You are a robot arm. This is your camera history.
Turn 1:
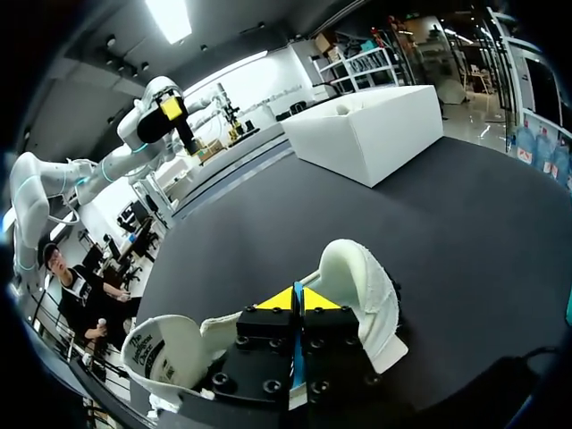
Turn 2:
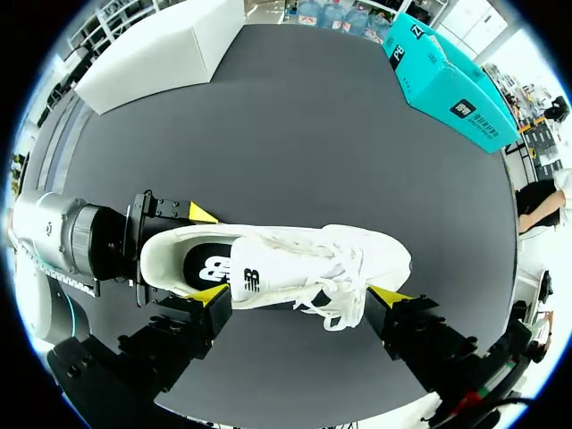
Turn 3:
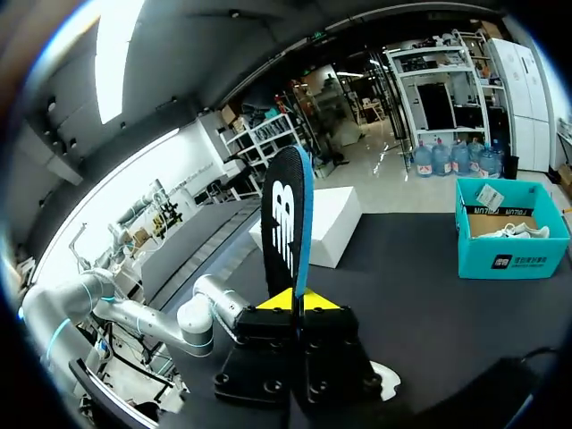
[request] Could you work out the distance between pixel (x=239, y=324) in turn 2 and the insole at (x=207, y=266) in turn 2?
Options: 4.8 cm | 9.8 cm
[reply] 9.8 cm
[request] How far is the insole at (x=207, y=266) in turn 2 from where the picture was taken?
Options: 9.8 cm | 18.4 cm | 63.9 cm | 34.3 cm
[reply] 18.4 cm
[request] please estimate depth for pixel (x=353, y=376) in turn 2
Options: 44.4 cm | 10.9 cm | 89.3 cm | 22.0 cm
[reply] 22.0 cm
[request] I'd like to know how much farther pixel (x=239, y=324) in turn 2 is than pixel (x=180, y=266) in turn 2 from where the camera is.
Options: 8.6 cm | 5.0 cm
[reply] 5.0 cm
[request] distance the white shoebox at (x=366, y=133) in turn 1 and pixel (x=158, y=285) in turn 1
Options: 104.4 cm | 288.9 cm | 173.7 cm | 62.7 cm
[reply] 62.7 cm
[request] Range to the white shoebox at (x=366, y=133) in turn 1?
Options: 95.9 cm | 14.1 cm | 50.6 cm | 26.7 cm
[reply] 26.7 cm
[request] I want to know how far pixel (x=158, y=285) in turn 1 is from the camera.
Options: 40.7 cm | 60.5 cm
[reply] 40.7 cm
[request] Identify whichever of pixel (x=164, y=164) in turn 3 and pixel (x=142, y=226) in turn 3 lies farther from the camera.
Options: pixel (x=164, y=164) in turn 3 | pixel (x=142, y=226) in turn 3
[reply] pixel (x=164, y=164) in turn 3
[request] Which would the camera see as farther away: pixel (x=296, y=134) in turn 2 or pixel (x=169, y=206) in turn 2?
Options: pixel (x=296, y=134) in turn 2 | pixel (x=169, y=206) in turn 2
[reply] pixel (x=296, y=134) in turn 2
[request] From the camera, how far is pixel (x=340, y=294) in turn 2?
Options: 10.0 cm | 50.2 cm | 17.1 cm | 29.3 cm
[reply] 17.1 cm
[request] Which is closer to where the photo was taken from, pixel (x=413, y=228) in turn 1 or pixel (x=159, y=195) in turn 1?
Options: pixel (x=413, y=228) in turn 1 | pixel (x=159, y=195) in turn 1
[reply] pixel (x=413, y=228) in turn 1
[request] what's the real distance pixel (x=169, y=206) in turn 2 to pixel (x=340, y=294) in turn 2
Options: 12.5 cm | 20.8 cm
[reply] 20.8 cm
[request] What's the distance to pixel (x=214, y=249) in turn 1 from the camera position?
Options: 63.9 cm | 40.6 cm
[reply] 40.6 cm
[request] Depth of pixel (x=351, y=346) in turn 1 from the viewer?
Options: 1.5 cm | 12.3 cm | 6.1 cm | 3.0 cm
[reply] 6.1 cm
